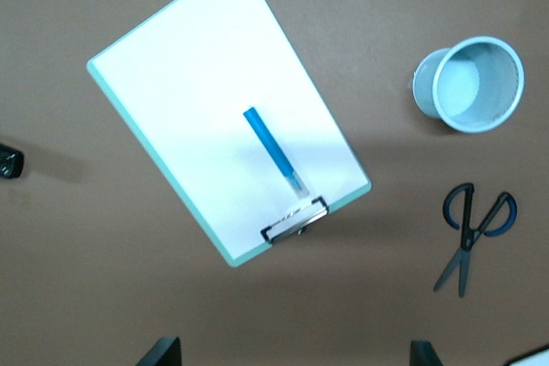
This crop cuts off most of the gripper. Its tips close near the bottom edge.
hand lined up w/ the blue marker to within 0.04 metres? Reply YES or NO.
NO
Give the along-axis distance from the fingertip plane to the blue marker. No need to be exact.
around 0.33 metres
Which horizontal and vertical shift centers the end effector on the notepad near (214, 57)? No need to be exact.
left by 0.12 metres, up by 0.20 metres
